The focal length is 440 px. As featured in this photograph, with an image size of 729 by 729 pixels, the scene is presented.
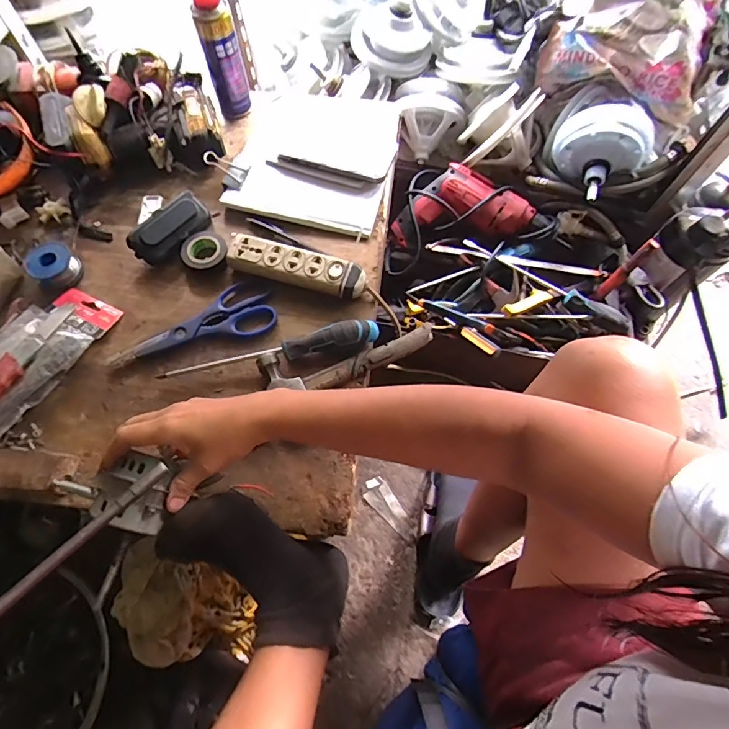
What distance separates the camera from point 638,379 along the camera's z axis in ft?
1.276

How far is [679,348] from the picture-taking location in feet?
2.760

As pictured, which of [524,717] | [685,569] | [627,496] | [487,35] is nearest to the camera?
[685,569]

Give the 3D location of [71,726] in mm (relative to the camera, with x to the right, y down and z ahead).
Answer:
(-389, 480, 585)

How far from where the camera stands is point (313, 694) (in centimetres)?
36.7

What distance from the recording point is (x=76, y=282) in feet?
1.869

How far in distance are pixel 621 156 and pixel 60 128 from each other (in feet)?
2.670

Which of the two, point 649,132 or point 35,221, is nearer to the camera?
point 35,221

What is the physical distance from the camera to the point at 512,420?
331 mm

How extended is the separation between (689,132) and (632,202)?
0.123 meters

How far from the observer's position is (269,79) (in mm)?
833

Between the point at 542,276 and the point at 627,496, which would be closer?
the point at 627,496

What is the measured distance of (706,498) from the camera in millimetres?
227

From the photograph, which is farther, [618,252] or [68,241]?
[618,252]

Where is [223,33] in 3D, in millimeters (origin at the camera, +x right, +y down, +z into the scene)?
(-189, -443, 592)

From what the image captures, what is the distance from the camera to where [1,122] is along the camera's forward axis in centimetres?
56.6

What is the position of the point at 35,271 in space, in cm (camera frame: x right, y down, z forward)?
(-40.9, -11.6, 54.8)

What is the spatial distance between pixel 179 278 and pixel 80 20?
2.011ft

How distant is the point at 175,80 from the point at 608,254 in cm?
73.0

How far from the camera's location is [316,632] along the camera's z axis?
412mm

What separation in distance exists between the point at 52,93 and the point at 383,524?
0.811 meters

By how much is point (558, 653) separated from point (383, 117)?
2.528 ft

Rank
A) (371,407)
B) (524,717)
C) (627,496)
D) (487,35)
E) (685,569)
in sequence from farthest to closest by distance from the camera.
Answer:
1. (487,35)
2. (524,717)
3. (371,407)
4. (627,496)
5. (685,569)
